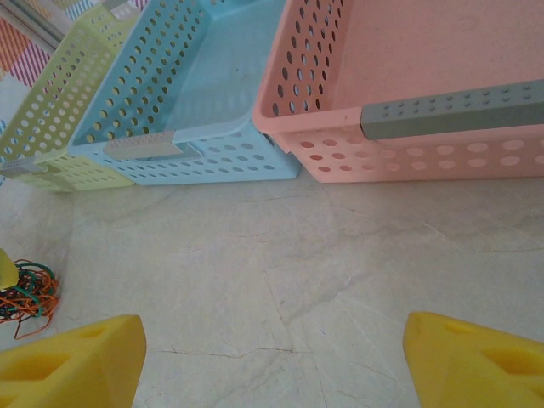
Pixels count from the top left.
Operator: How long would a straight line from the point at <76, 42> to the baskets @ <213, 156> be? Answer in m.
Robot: 0.425
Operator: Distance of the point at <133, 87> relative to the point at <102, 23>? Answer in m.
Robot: 0.250
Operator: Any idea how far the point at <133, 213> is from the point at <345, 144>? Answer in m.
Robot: 0.254
